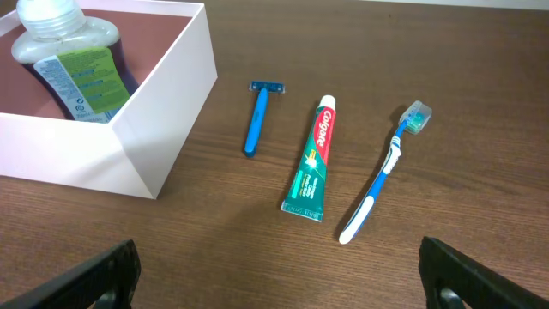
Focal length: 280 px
Depth-wise, along the approach, the blue razor @ (266, 87) lies in front of the fingers by 0.271m.
For the TCP to aim directly at the blue razor @ (266, 87), the required in-plane correction is 0.009m to the left and 0.004m up.
Distance from the fingertips to the toothpaste tube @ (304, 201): 0.143m.
The side of the gripper that the toothbrush @ (414, 118) is on is the right.
